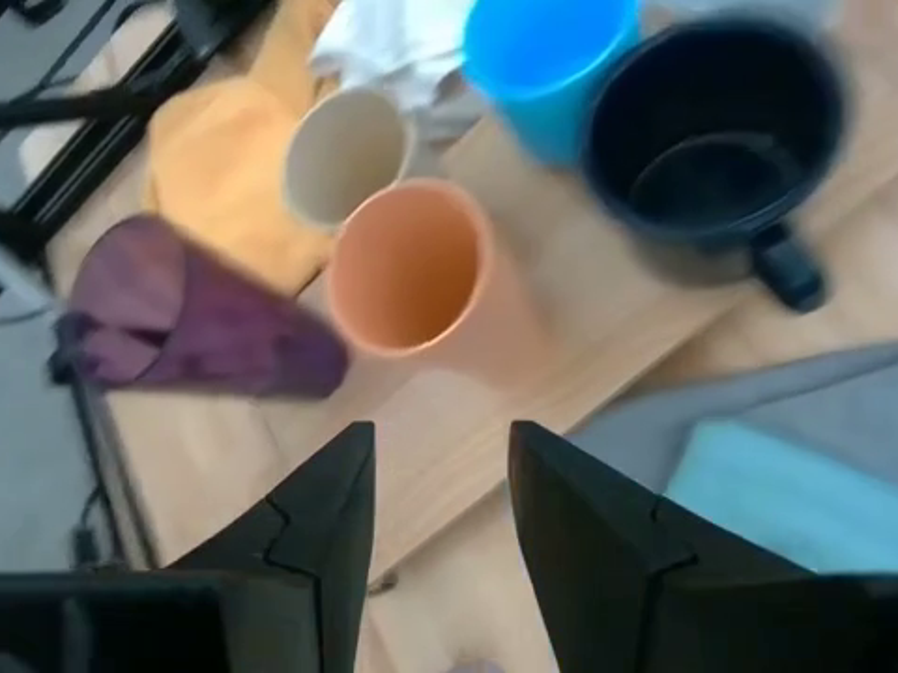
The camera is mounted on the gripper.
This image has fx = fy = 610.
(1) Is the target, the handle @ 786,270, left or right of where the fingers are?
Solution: right
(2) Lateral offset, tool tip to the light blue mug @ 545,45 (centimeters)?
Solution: 7.0 centimeters to the right
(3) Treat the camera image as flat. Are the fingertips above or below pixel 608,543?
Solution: above
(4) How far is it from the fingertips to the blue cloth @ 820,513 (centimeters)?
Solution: ~28.1 centimeters
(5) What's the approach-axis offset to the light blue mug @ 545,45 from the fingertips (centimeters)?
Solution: ~26.2 centimeters
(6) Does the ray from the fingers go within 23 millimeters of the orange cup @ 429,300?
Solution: no
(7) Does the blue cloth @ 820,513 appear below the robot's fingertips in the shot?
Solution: yes
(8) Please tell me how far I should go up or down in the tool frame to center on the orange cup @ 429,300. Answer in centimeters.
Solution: 3.3 centimeters down
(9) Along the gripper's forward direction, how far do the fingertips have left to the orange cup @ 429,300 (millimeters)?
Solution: ~199 millimeters
